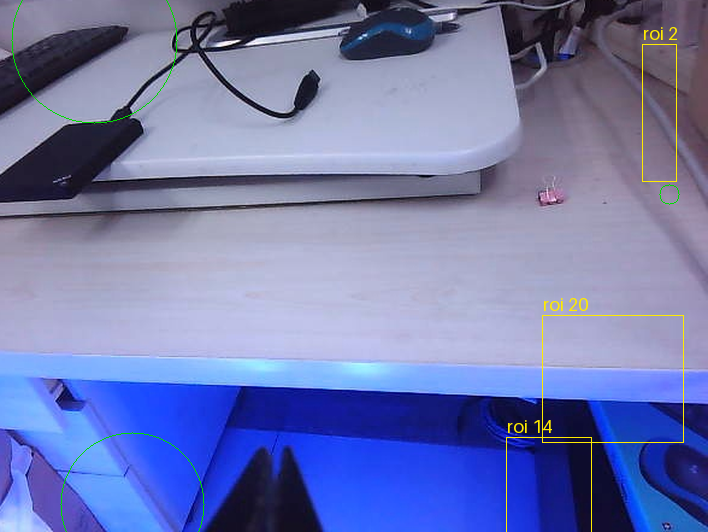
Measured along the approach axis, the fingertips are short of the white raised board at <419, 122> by 33.5 cm.
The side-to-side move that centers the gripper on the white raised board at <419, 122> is 6.9 cm to the right.
